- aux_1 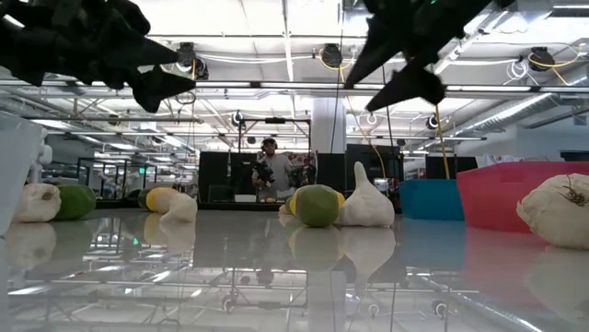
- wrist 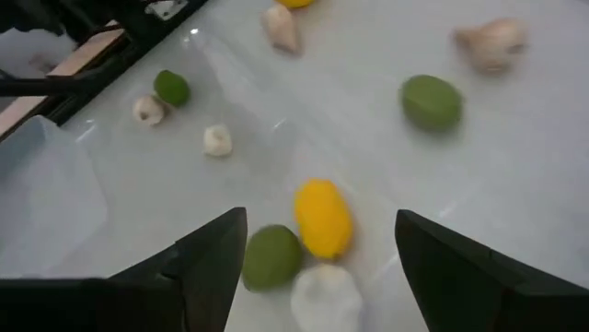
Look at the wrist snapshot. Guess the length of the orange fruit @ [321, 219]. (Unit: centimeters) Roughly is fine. around 7 centimeters
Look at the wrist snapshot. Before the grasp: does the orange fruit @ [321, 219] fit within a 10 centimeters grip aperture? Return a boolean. true
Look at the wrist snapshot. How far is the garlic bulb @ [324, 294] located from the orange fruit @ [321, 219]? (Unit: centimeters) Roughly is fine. around 6 centimeters
